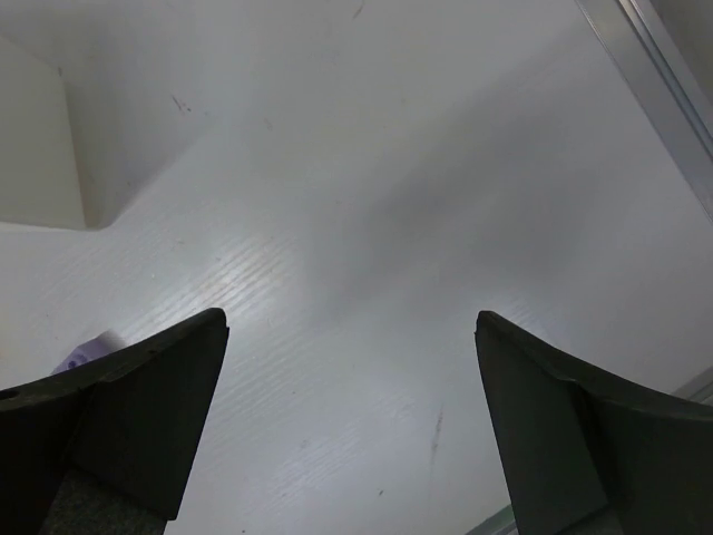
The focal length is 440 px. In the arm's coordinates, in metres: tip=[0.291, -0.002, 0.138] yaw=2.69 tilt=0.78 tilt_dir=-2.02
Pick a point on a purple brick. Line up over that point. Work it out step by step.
Purple brick: pixel (84, 352)
Spot straight below the gripper: (359, 276)
Gap right in the image ~ -0.165 m
Gap up in the image ~ -0.043 m
Image right, in the arm's axes = (cos(yaw), sin(yaw)) = (cos(2.69), sin(2.69)) = (-0.900, 0.436)
Image up, in the arm's axes = (-sin(yaw), cos(yaw)) = (-0.436, -0.900)
Move = gap right * image right + gap up * image up = -0.165 * (-0.900, 0.436) + (-0.043) * (-0.436, -0.900) = (0.167, -0.033) m
Goal = tip + move = (0.291, -0.002) + (0.167, -0.033) = (0.458, -0.035) m
Length of the move = sqrt(0.167**2 + (-0.033)**2) = 0.170 m
Lined up already (within 0.02 m)? 0.170 >= 0.02, so no
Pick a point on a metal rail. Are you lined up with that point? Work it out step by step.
Metal rail: pixel (656, 78)
Spot straight below the gripper: (359, 276)
Gap right in the image ~ 0.188 m
Gap up in the image ~ 0.125 m
Image right, in the arm's axes = (cos(yaw), sin(yaw)) = (cos(2.69), sin(2.69)) = (-0.900, 0.436)
Image up, in the arm's axes = (-sin(yaw), cos(yaw)) = (-0.436, -0.900)
Move = gap right * image right + gap up * image up = 0.188 * (-0.900, 0.436) + 0.125 * (-0.436, -0.900) = (-0.224, -0.031) m
Goal = tip + move = (0.291, -0.002) + (-0.224, -0.031) = (0.067, -0.033) m
Length of the move = sqrt((-0.224)**2 + (-0.031)**2) = 0.226 m
Lined up (within 0.02 m)? 0.226 >= 0.02, so no
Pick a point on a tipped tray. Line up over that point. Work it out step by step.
Tipped tray: pixel (38, 144)
Spot straight below the gripper: (359, 276)
Gap right in the image ~ -0.169 m
Gap up in the image ~ 0.076 m
Image right, in the arm's axes = (cos(yaw), sin(yaw)) = (cos(2.69), sin(2.69)) = (-0.900, 0.436)
Image up, in the arm's axes = (-sin(yaw), cos(yaw)) = (-0.436, -0.900)
Move = gap right * image right + gap up * image up = -0.169 * (-0.900, 0.436) + 0.076 * (-0.436, -0.900) = (0.119, -0.142) m
Goal = tip + move = (0.291, -0.002) + (0.119, -0.142) = (0.410, -0.144) m
Length of the move = sqrt(0.119**2 + (-0.142)**2) = 0.185 m
Lined up already (within 0.02 m)? 0.185 >= 0.02, so no
